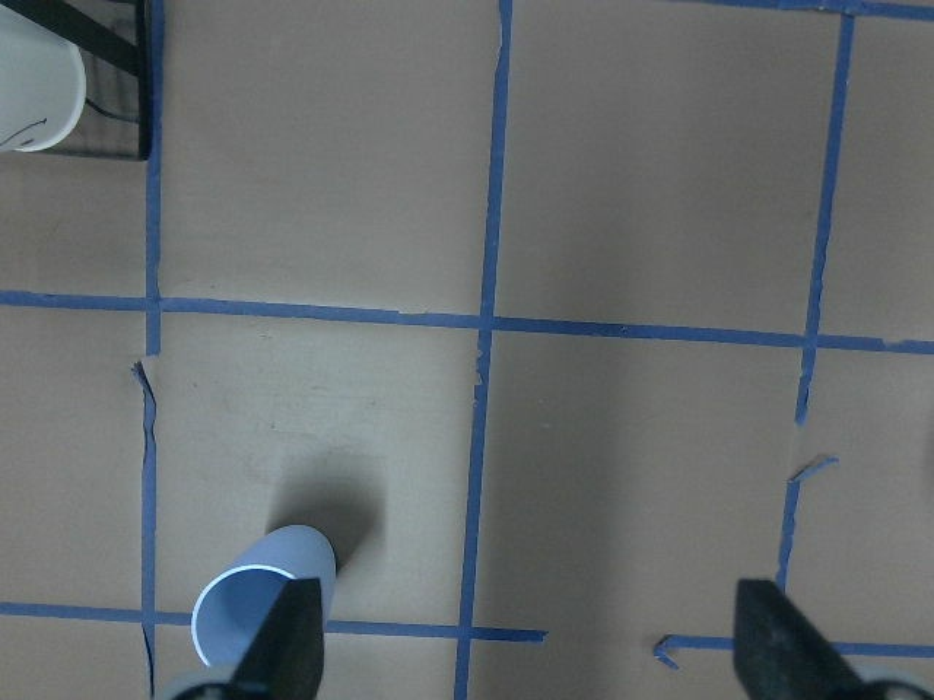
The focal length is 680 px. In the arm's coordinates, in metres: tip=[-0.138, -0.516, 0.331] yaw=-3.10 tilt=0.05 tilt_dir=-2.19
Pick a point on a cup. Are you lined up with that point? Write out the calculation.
Cup: pixel (302, 557)
Going straight down, the gripper lands at: (477, 397)
Offset right in the image ≈ -0.117 m
Offset up in the image ≈ -0.092 m
Image right, in the arm's axes = (cos(yaw), sin(yaw)) = (cos(-3.10), sin(-3.10)) = (-0.999, -0.042)
Image up, in the arm's axes = (-sin(yaw), cos(yaw)) = (0.042, -0.999)
Move = offset right × image right + offset up × image up = -0.117 × (-0.999, -0.042) + (-0.092) × (0.042, -0.999) = (0.113, 0.097) m
Goal = tip + move = (-0.138, -0.516) + (0.113, 0.097) = (-0.025, -0.419) m
Distance to move = √(0.113² + 0.097²) = 0.149 m
Lined up (within 0.02 m)? 0.149 ≥ 0.02, so no
